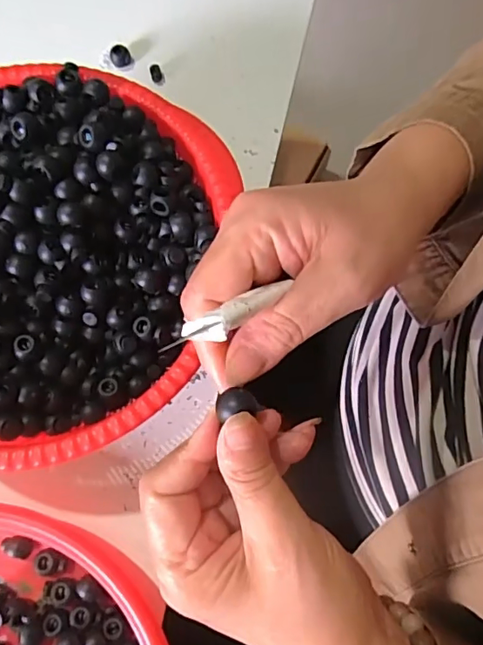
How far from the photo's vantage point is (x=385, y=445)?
0.990 ft

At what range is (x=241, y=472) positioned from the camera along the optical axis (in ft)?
0.596

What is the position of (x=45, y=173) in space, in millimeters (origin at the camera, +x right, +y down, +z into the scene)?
(-106, -78, 276)

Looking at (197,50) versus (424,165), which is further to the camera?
(197,50)

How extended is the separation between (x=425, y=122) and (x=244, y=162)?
17.7 cm

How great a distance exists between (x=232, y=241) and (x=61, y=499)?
8.78 inches

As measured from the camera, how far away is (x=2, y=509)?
0.291 meters

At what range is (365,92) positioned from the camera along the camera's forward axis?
184.5 cm

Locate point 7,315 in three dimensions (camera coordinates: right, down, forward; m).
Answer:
(-0.129, -0.001, 0.274)

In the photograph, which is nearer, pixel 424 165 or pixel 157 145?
pixel 424 165

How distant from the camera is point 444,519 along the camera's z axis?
0.714 ft

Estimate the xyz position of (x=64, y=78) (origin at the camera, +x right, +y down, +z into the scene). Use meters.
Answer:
(-0.104, -0.138, 0.303)

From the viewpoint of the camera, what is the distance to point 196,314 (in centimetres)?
19.0

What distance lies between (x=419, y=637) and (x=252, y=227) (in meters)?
0.187

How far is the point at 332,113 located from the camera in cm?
195.4

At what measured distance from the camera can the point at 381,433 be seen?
305mm

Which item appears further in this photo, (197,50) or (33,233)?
(197,50)

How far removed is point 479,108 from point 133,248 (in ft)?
0.629

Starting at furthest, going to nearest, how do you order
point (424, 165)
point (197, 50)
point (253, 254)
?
1. point (197, 50)
2. point (424, 165)
3. point (253, 254)

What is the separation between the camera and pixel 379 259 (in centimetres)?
18.9

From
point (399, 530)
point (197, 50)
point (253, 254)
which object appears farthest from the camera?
point (197, 50)

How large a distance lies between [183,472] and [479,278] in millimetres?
145

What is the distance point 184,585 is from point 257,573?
0.089 ft
